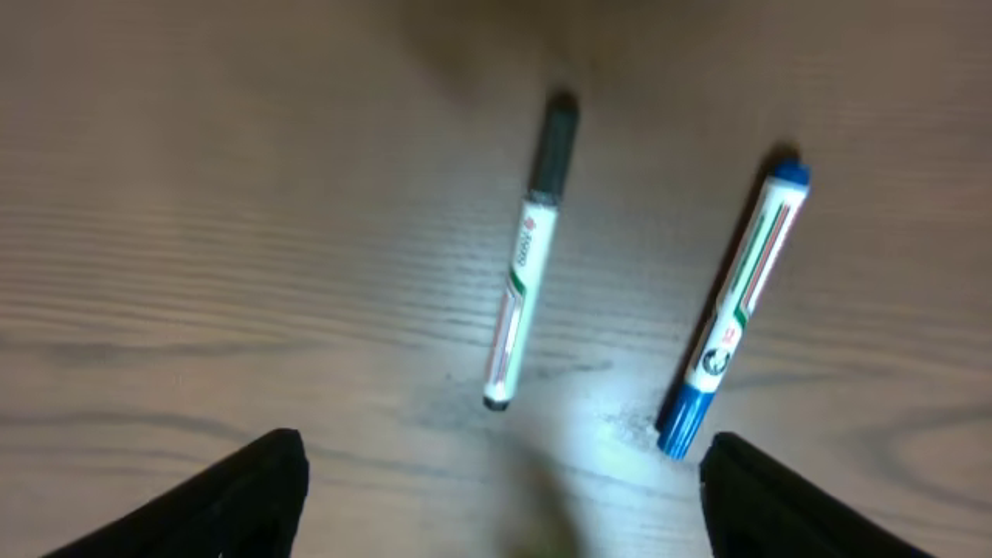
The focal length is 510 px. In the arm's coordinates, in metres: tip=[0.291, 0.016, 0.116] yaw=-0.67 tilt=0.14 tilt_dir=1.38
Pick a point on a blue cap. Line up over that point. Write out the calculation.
Blue cap: at (684, 420)
Going straight down, the gripper lands at: (517, 267)
Offset right in the picture ~ 0.077 m
Offset up in the picture ~ -0.070 m
Picture right, in the arm's axes = (cos(yaw), sin(yaw)) = (cos(-0.67), sin(-0.67)) = (0.784, -0.621)
Picture up, in the arm's axes = (-sin(yaw), cos(yaw)) = (0.621, 0.784)
Move = offset right * picture right + offset up * picture up = 0.077 * (0.784, -0.621) + (-0.070) * (0.621, 0.784) = (0.017, -0.103) m
Target = tip + move = (0.291, 0.016) + (0.017, -0.103) = (0.308, -0.087) m
Distance to move = sqrt(0.017**2 + (-0.103)**2) = 0.104 m
Lined up to begin with (within 0.02 m)? 0.104 >= 0.02, so no
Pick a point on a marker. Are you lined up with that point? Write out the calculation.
Marker: at (786, 185)
Going straight down, the gripper lands at: (517, 267)
Offset right in the picture ~ 0.102 m
Offset up in the picture ~ 0.037 m
Picture right, in the arm's axes = (cos(yaw), sin(yaw)) = (cos(-0.67), sin(-0.67)) = (0.784, -0.621)
Picture up, in the arm's axes = (-sin(yaw), cos(yaw)) = (0.621, 0.784)
Move = offset right * picture right + offset up * picture up = 0.102 * (0.784, -0.621) + 0.037 * (0.621, 0.784) = (0.103, -0.034) m
Target = tip + move = (0.291, 0.016) + (0.103, -0.034) = (0.394, -0.018) m
Distance to move = sqrt(0.103**2 + (-0.034)**2) = 0.108 m
Lined up (within 0.02 m)? 0.108 >= 0.02, so no
